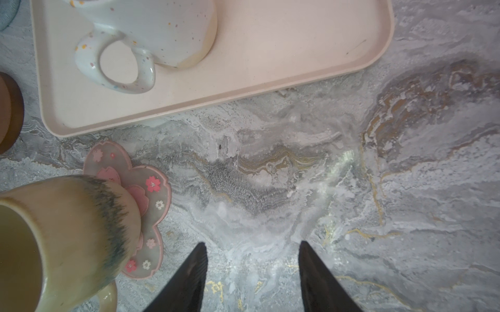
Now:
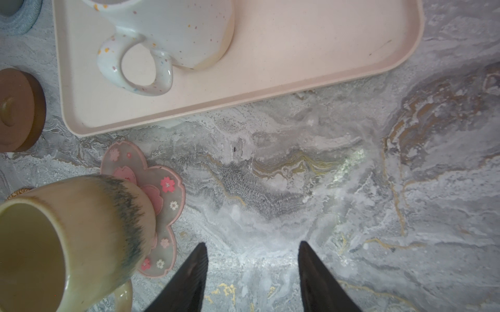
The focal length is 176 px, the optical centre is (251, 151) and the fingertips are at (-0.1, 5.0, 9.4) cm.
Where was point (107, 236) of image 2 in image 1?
[88, 236]
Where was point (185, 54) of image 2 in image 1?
[167, 52]
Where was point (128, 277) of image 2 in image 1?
[111, 278]
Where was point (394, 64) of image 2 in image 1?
[369, 62]
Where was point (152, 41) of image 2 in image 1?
[132, 39]
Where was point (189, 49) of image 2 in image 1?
[171, 47]
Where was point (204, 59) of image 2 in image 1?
[187, 57]
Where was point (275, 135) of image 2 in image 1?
[260, 131]
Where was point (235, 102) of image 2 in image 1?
[219, 99]
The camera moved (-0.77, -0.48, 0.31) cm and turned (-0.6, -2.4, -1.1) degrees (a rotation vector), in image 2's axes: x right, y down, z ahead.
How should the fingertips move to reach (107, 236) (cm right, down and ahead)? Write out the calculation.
Same point in image 1: (88, 236)
Lens distortion: small
Corrected for the turn = (88, 236) rotated by (0.6, 2.4, 1.1) degrees = (100, 228)
Shift in y = 228 - 236 = -8 px, too small to triangulate
Depth by eye: about 13.1 cm
Right of the camera: about -10.7 cm
Down from the camera: about 6.0 cm
From the fingertips = (right, down, depth) - fingertips = (-10.7, 6.0, 13.1) - (-0.1, 5.0, 9.4) = (-10.6, 1.0, 3.7) cm
Between the fingers? no
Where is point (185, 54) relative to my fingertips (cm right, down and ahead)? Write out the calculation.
Same point in image 1: (167, 52)
Lens distortion: small
Corrected for the turn = (167, 52) rotated by (0.6, 2.4, 1.1) degrees = (177, 50)
Shift in x = 177 - 185 = -8 px, too small to triangulate
Depth by eye: about 14.5 cm
Right of the camera: about -5.4 cm
Down from the camera: about -7.5 cm
From the fingertips = (right, down, depth) - fingertips = (-5.4, -7.5, 14.5) - (-0.1, 5.0, 9.4) = (-5.3, -12.5, 5.1) cm
Between the fingers? no
